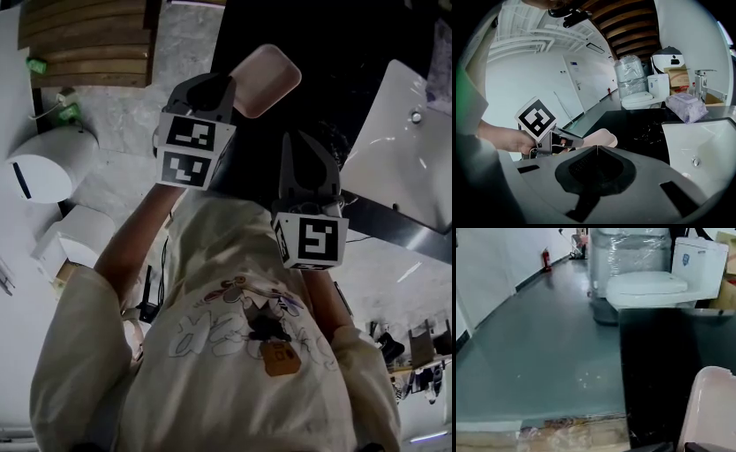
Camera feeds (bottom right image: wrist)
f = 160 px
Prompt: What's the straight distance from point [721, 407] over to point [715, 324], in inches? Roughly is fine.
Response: 7 inches

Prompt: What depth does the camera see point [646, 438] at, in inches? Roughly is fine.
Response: 4 inches

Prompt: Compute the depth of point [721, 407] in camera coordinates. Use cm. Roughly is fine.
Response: 10 centimeters

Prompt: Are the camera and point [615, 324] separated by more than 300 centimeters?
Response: No

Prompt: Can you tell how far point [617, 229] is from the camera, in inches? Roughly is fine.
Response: 40 inches

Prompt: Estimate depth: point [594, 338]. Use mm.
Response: 1286 millimeters

